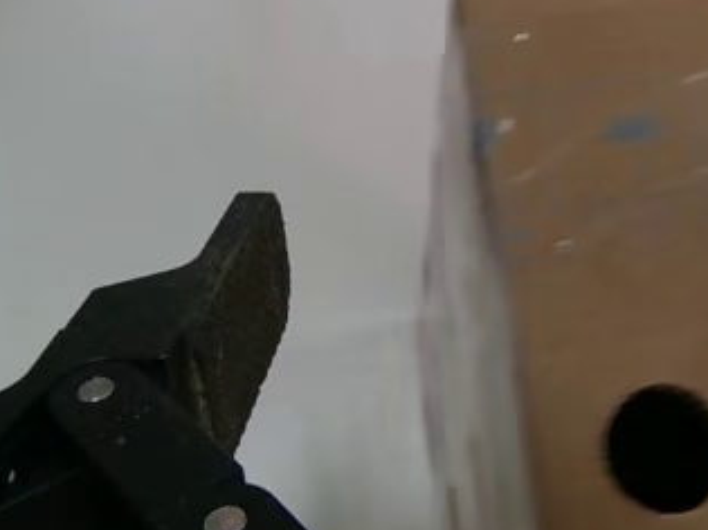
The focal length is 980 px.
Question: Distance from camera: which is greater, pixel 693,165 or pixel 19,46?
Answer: pixel 19,46

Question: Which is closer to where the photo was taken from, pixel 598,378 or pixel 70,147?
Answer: pixel 598,378

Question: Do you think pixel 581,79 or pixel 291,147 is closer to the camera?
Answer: pixel 581,79

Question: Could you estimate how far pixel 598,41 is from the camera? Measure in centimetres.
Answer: 16.4 cm

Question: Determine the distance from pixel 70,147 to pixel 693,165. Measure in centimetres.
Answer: 29.1 cm

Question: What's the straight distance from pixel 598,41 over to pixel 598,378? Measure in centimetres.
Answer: 5.9 cm

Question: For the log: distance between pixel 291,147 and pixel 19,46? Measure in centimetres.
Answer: 11.8 cm

